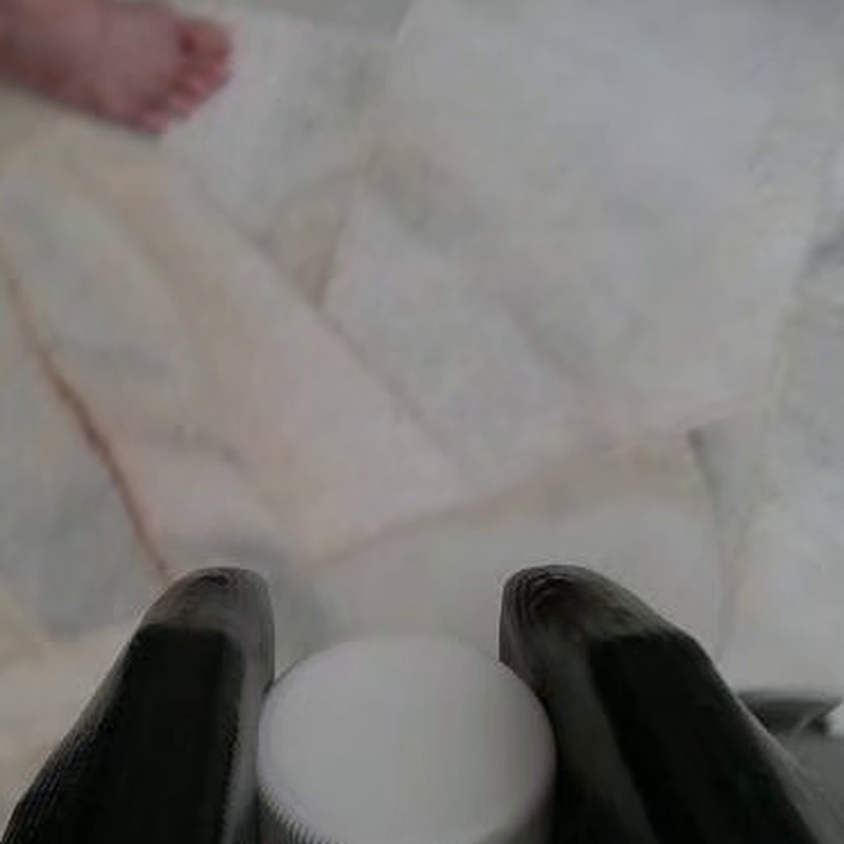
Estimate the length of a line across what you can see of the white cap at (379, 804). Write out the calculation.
Physical size ≈ 2.4 cm
Edges: (262, 804), (550, 804)
Apparent size = 550 − 262 = 288 px
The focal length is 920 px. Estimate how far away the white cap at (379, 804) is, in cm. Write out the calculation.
Depth = focal length × physical size ÷ apparent size = 920 × 2.4 ÷ 288 = 7.7 cm
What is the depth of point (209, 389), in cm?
68.2
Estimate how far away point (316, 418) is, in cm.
66.6
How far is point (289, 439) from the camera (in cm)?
66.6
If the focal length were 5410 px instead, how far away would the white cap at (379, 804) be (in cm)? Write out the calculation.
Depth = focal length × physical size ÷ apparent size = 5410 × 2.4 ÷ 288 = 45.1 cm
